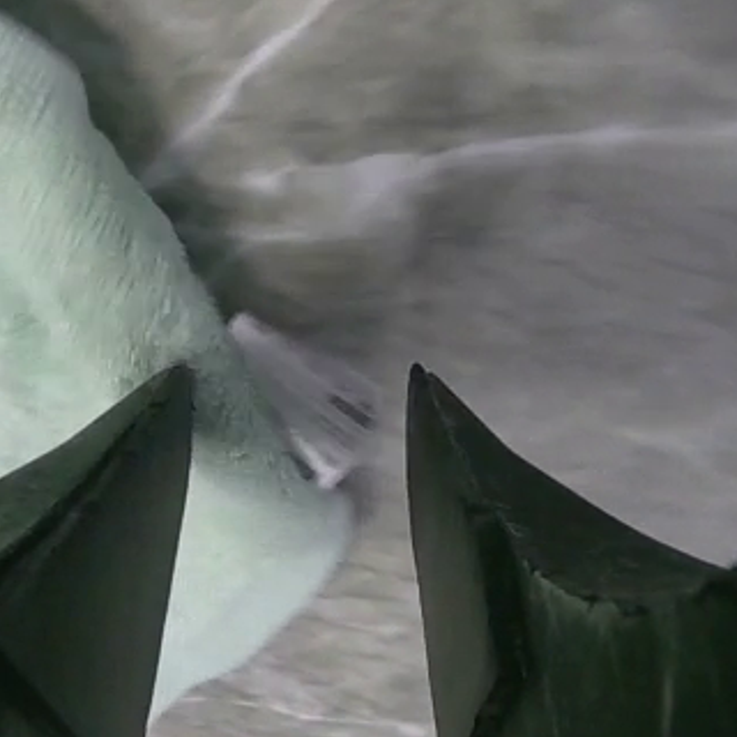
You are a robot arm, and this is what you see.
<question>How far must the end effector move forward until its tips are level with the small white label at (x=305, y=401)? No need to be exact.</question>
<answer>Around 1 centimetre forward.</answer>
